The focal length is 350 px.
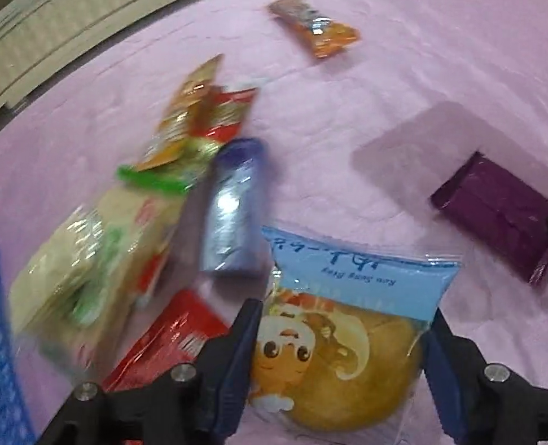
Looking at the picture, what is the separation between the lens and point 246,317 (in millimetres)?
97

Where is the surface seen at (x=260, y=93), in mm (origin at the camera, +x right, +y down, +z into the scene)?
(-11, -86, 221)

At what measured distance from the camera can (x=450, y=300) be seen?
0.137 m

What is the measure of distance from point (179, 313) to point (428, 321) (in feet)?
0.372

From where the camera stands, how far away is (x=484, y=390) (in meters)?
0.061

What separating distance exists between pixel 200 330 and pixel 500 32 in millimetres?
328

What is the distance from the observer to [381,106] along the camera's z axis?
197mm

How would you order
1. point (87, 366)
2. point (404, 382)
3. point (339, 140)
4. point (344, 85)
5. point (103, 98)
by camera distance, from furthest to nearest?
point (103, 98) → point (344, 85) → point (339, 140) → point (87, 366) → point (404, 382)

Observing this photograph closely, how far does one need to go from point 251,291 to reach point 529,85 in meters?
0.241

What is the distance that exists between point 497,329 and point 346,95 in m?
0.163

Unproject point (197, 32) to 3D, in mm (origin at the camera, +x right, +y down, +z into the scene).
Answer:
(-79, -174, 283)

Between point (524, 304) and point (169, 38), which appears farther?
point (169, 38)

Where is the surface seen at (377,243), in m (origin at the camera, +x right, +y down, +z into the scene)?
(0.048, 0.010, 0.156)

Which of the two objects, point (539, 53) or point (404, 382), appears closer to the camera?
point (404, 382)

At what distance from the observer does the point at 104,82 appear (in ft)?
0.903

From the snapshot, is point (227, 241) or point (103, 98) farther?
point (103, 98)

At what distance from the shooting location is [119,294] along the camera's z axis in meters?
0.160

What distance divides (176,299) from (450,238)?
13.6cm

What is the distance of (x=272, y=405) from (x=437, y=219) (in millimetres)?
121

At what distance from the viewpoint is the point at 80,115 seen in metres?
0.259

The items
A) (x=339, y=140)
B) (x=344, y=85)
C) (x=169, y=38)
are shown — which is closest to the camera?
(x=339, y=140)

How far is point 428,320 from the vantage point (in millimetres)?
87

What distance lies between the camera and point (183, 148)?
18.9cm
